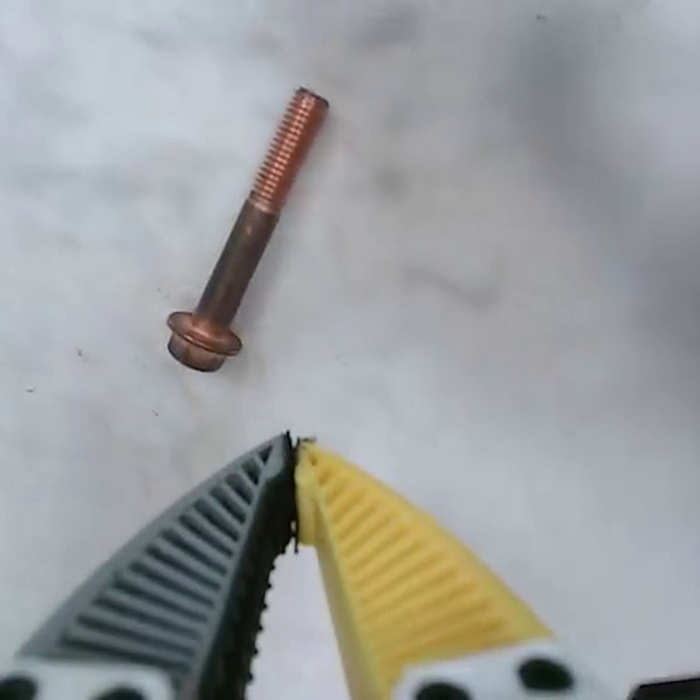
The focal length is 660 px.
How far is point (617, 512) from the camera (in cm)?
19.4
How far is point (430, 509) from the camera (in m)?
0.20
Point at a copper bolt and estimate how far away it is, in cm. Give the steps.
Pixel: (241, 241)
Edge pixels: (186, 364), (324, 118)
Apparent span = √((324 - 186)² + (364 - 118)²) = 282 px
Physical span ≈ 7.5 cm
Depth = focal length × physical span / apparent span = 660 × 7.5 / 282 = 17.6 cm
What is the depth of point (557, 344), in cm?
18.0
